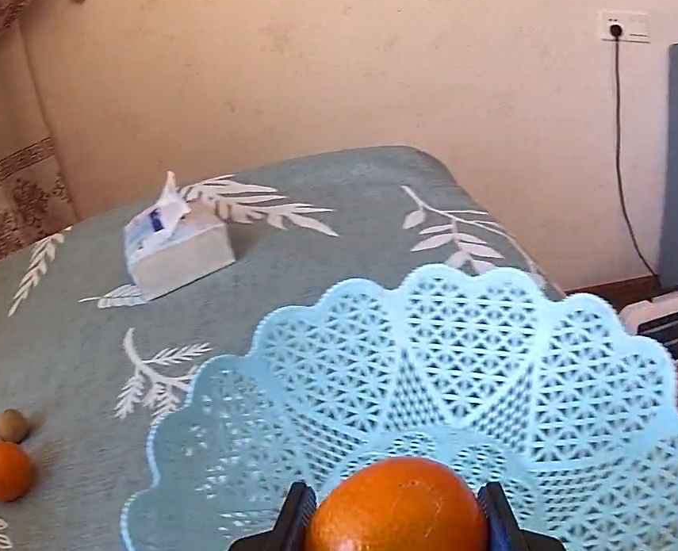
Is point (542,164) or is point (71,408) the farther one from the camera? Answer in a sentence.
Ranking point (542,164) and point (71,408) by depth, the farther comes out as point (542,164).

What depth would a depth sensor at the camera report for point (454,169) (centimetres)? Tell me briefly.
The photo places point (454,169) at a depth of 125.3 cm.

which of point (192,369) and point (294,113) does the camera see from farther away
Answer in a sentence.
Between point (192,369) and point (294,113), the more distant from the lens is point (294,113).

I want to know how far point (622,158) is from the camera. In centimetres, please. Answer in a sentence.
The distance between the camera and point (622,158) comes out to 125.4 cm.

